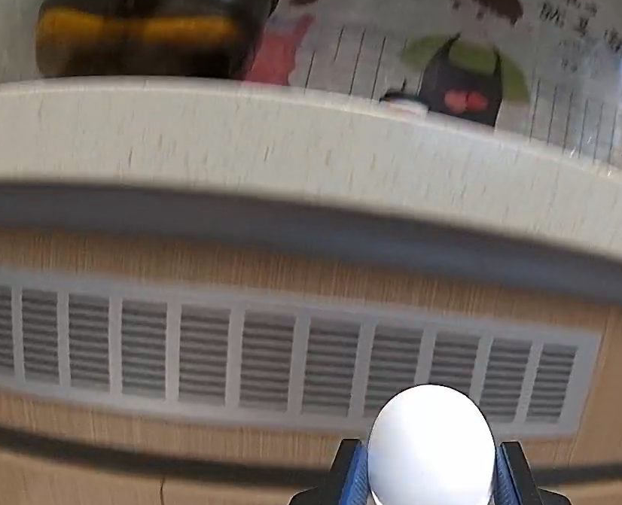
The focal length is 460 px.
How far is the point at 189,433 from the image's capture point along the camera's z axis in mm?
264

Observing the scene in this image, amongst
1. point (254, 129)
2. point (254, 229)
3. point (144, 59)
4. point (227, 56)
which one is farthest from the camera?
point (227, 56)

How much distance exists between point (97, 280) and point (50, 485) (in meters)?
0.155

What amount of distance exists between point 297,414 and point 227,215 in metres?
0.122

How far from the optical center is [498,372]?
27.0 centimetres

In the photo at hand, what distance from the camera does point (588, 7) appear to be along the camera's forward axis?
2.658 feet

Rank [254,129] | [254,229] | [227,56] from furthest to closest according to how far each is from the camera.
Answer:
[227,56]
[254,229]
[254,129]

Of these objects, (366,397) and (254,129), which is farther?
(366,397)

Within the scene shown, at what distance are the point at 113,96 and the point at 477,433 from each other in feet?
0.765

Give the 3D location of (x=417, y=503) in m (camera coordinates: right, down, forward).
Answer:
(0.025, 0.064, 0.104)

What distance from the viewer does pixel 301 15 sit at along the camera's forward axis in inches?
31.56

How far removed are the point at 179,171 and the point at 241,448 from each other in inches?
6.51

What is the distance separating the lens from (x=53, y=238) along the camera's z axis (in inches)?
10.00

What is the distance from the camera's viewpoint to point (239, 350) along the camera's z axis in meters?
0.262

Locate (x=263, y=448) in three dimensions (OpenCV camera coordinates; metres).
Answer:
(-0.033, 0.117, 0.267)

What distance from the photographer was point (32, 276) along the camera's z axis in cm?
25.4

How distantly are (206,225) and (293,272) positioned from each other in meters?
0.056

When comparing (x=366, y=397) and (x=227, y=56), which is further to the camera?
(x=227, y=56)

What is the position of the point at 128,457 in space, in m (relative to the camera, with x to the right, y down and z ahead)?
(-0.132, 0.129, 0.278)

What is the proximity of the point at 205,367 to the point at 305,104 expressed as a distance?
15.4cm

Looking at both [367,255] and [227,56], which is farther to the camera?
[227,56]

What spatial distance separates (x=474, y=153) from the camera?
0.770ft

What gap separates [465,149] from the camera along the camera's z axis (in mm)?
235
